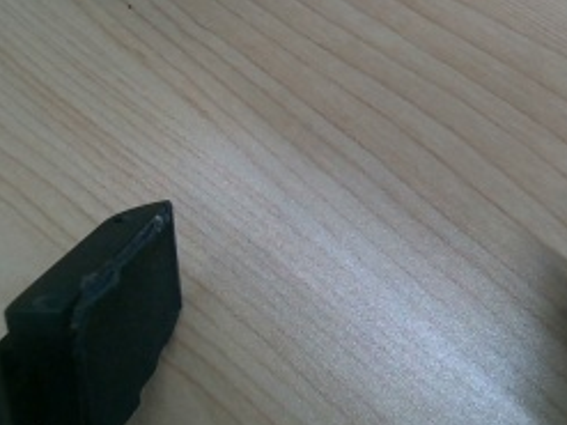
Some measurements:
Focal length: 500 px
the depth at pixel (545, 51)?
[A] 536 mm
[B] 62 mm
[C] 127 mm
[D] 261 mm
C

What distance separates pixel (545, 51) from pixel (542, 83)? In millimeters, please.
12 mm

Kindly provide the distance between pixel (37, 129) and pixel (253, 24).
[A] 112 mm
[B] 63 mm
B

What distance is there between pixel (462, 171) and pixel (171, 345)?
[A] 74 mm
[B] 49 mm
A

